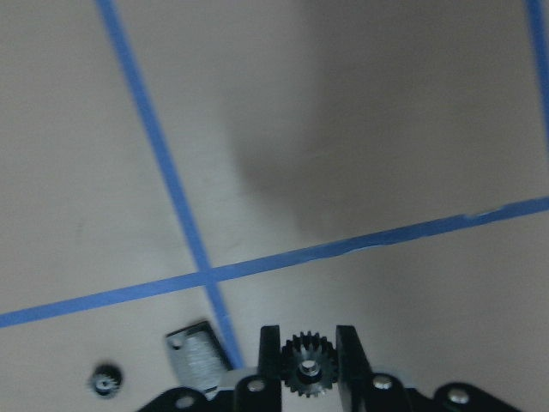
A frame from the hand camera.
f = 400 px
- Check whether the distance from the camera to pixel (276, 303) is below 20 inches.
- Yes.
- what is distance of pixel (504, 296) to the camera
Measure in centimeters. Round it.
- It's roughly 27 centimeters from the lens.
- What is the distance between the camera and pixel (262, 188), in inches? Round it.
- 10 inches or so.
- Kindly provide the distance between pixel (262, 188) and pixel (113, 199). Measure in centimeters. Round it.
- About 10 centimeters, straight-line.
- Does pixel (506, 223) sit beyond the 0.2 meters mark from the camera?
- Yes.
